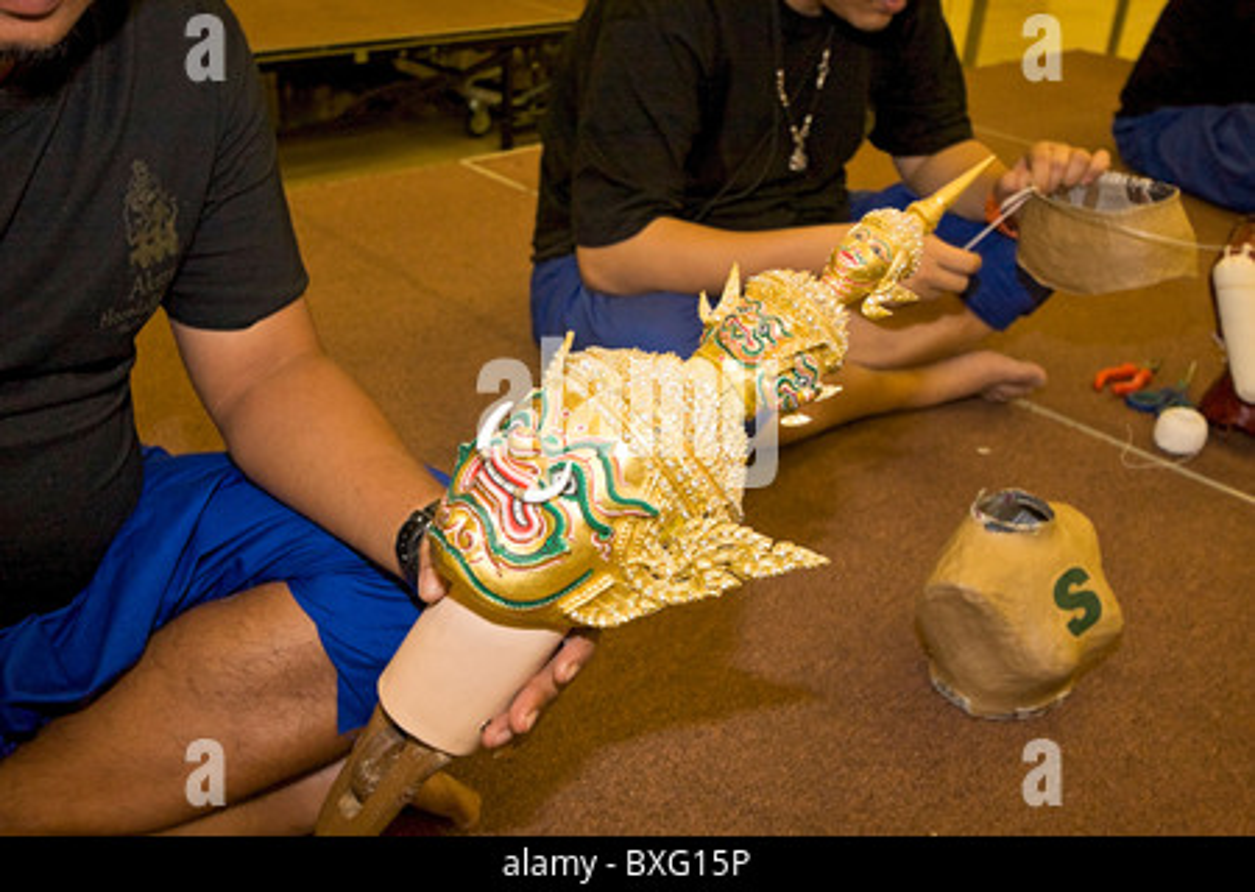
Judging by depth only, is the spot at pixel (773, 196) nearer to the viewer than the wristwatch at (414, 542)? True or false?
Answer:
False
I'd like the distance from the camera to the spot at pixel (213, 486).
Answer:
1.58 metres
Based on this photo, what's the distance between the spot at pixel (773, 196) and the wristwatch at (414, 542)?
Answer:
0.86 metres
